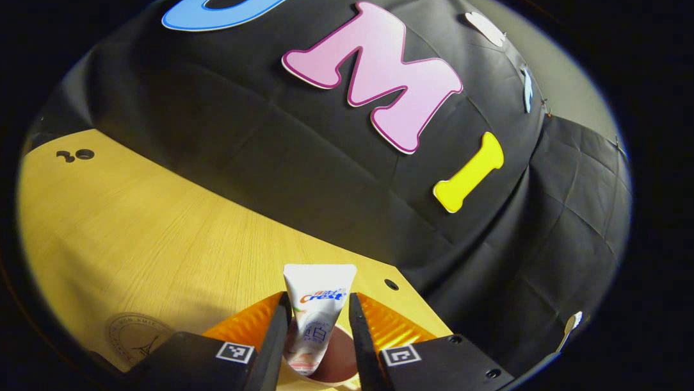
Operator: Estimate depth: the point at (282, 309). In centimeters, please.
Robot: 10.0 cm.
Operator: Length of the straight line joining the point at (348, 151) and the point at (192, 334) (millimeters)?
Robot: 406 mm.
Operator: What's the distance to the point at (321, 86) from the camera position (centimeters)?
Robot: 32.7 cm.
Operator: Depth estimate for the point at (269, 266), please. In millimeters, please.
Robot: 291 mm.
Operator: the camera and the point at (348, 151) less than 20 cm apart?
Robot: No.
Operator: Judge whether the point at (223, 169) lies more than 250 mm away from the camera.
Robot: Yes.
